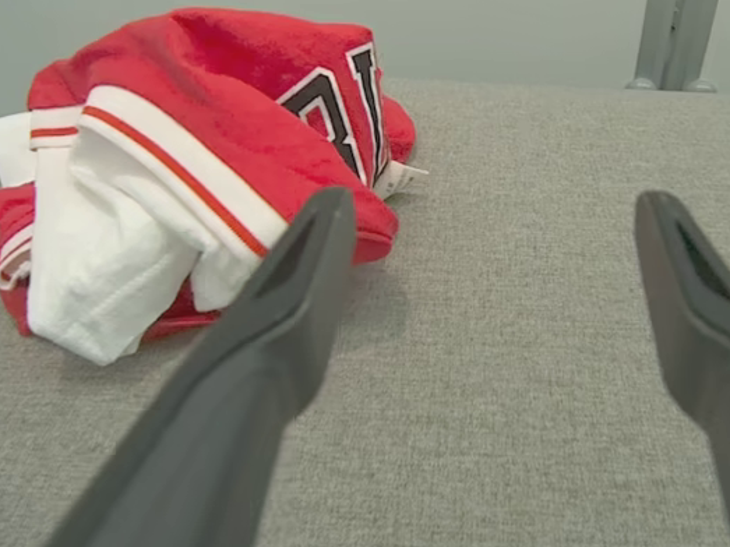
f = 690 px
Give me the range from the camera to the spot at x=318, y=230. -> 95 mm
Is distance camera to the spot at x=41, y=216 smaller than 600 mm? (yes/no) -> yes
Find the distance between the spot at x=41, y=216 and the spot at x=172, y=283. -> 60 mm
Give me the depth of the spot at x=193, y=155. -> 230 mm
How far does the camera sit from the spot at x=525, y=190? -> 319 mm
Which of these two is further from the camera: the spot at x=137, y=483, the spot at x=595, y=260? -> the spot at x=595, y=260
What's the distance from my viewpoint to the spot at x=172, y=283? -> 245 mm
